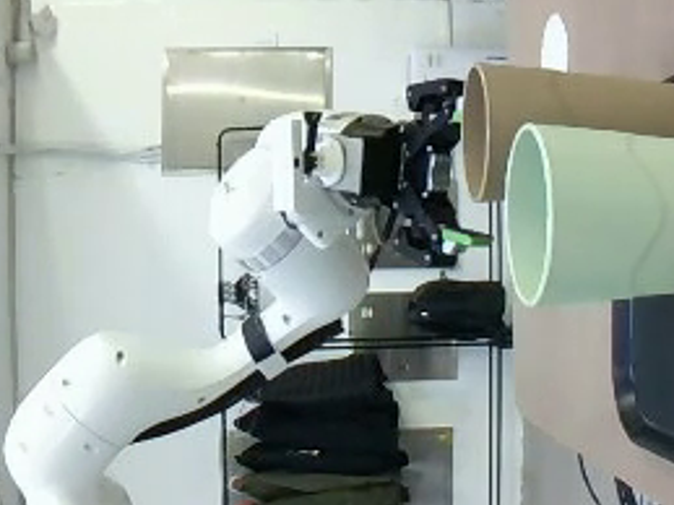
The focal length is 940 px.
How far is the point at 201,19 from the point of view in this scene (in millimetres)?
4572

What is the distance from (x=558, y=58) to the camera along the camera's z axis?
0.93 meters

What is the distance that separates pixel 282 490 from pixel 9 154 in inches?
85.04

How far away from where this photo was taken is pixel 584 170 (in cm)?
40.1

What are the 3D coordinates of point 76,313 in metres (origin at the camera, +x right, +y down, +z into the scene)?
(-1.292, 0.290, 4.573)

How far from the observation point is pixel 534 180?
1.529ft

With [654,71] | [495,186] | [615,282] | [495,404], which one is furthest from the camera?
[495,404]

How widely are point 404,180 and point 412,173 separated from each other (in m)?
0.01

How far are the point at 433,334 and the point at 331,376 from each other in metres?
0.48

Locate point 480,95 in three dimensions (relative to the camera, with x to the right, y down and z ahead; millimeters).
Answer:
(84, -93, 548)

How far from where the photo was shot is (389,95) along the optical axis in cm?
456.0

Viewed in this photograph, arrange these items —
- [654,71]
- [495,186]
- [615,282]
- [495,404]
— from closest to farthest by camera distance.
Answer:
[615,282], [495,186], [654,71], [495,404]

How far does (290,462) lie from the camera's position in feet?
12.40

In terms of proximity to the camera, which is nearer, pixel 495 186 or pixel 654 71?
pixel 495 186

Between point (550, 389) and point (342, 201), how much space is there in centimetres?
34.2

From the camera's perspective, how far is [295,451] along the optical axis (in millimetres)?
3770

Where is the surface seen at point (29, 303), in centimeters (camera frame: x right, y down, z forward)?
(-153.8, 23.6, 457.2)

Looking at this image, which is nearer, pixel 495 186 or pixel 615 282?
pixel 615 282

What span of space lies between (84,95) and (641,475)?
4259mm

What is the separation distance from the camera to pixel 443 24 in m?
4.57

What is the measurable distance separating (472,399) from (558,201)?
12.534ft

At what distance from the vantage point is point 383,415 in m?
3.83
